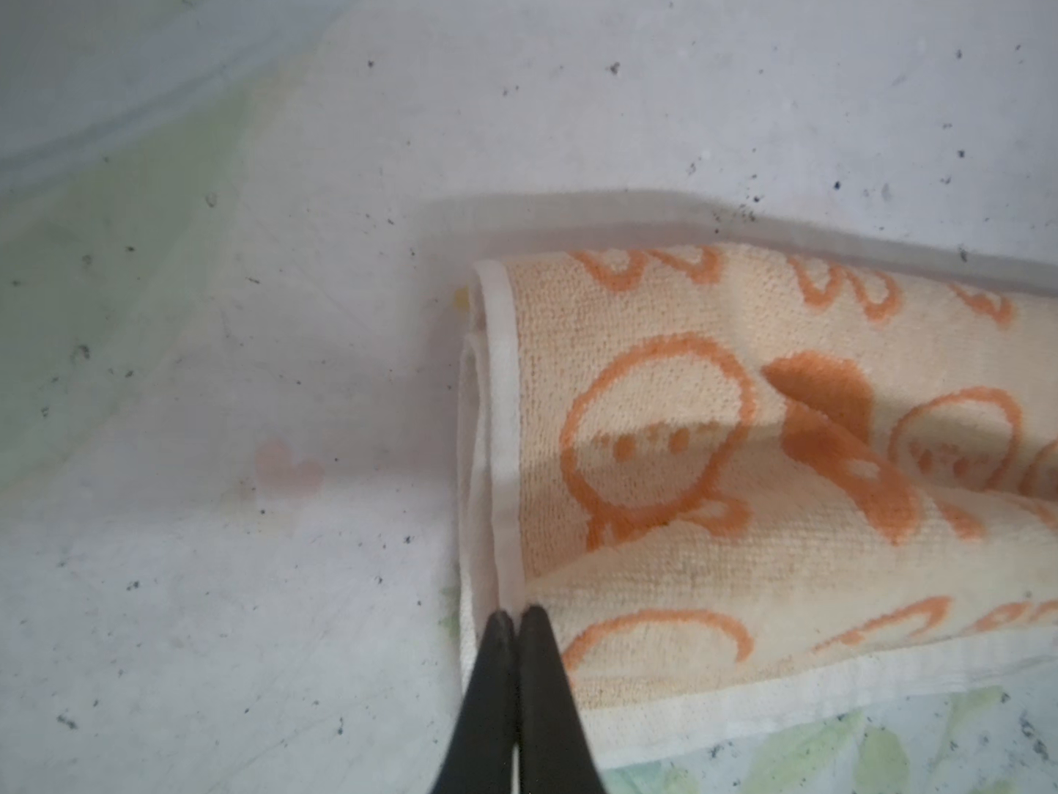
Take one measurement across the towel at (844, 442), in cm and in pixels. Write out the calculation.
Physical size ~ 13.8 cm
Edge pixels: (843, 264), (847, 708)
Apparent size = sqrt((847 - 843)**2 + (708 - 264)**2) = 444 px
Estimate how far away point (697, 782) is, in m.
0.165
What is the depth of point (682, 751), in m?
0.152
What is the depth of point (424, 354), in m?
0.126
